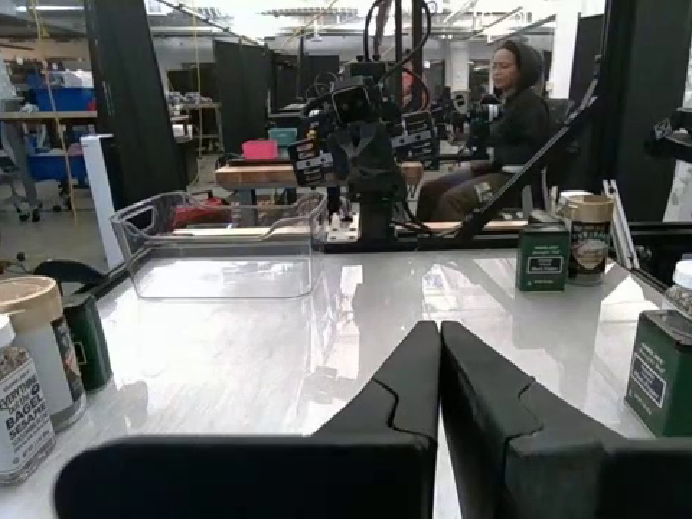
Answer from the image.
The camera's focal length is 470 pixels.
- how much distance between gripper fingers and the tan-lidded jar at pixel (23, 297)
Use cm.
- about 35.6cm
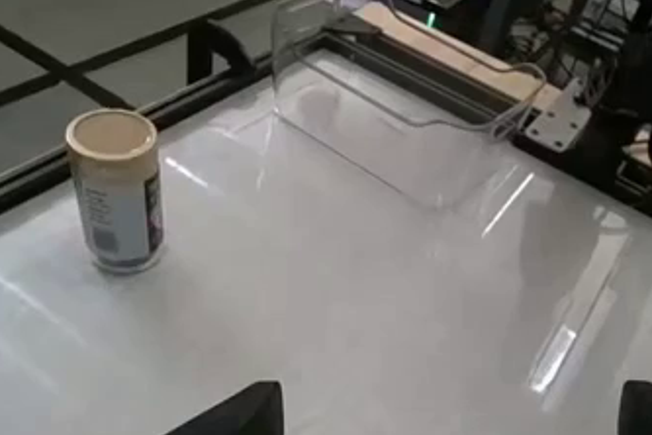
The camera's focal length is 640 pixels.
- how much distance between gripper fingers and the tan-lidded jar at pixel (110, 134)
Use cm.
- about 42.8cm
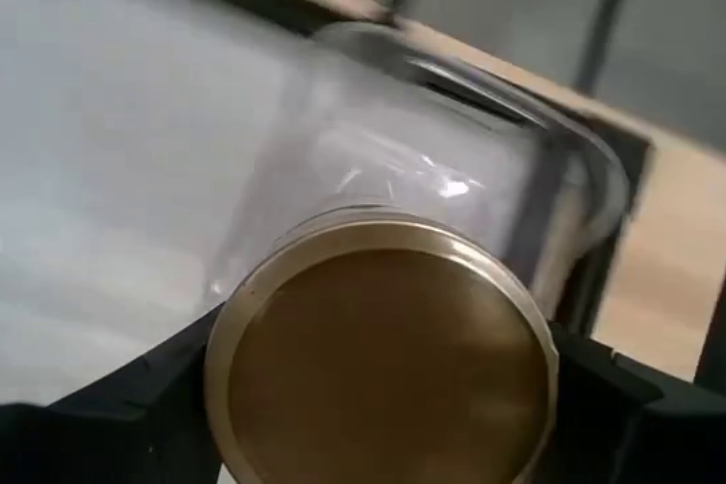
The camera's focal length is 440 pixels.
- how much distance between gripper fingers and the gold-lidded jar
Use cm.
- about 3.4cm
